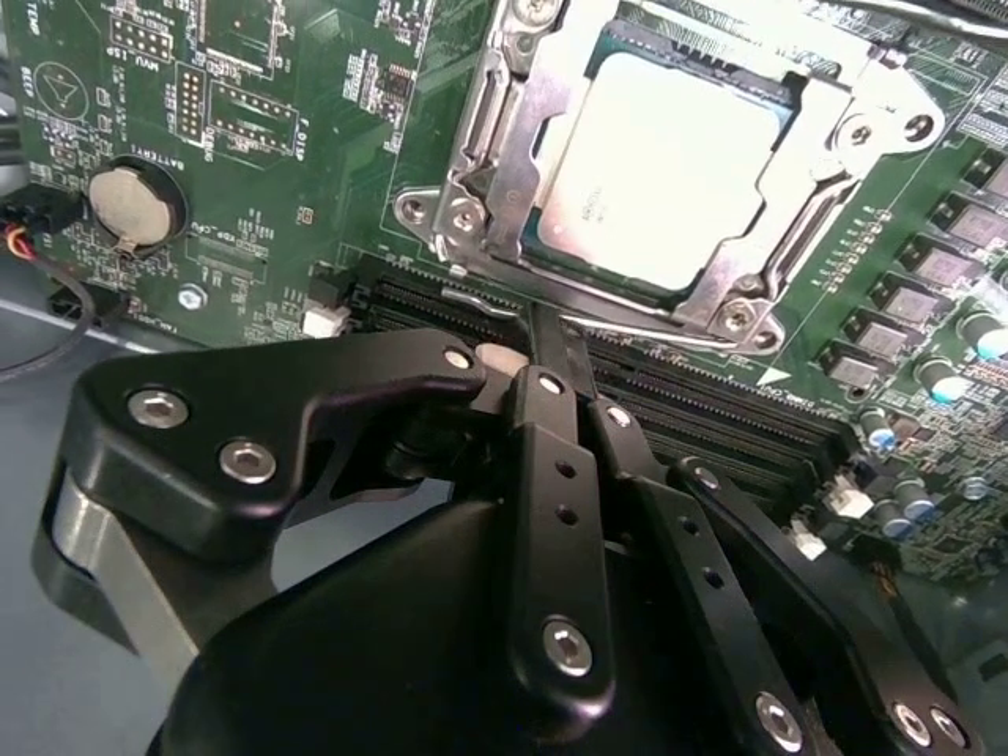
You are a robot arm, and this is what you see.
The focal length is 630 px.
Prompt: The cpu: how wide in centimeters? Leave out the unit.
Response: 4.5

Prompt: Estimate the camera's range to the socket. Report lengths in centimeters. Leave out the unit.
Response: 13.7

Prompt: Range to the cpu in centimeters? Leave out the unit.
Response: 12.8

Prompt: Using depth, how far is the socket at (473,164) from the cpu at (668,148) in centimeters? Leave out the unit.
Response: 4.2

